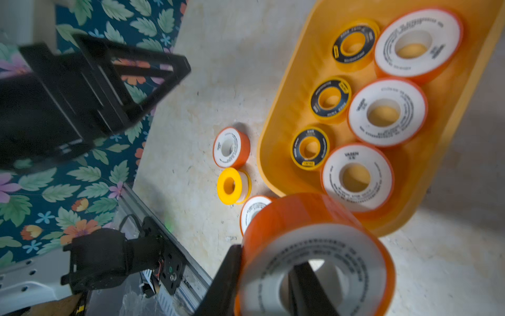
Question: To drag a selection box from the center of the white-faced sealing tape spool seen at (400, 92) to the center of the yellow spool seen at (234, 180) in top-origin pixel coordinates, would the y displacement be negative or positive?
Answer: Positive.

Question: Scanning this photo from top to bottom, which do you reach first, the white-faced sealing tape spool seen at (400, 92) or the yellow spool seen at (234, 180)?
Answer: The white-faced sealing tape spool.

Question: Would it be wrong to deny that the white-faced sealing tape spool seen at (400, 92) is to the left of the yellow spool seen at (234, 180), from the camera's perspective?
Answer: No.

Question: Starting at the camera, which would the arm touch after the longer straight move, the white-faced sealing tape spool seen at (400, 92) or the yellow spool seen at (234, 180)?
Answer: The yellow spool.

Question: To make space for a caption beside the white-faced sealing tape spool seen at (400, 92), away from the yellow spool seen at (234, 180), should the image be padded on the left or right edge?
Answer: Right.

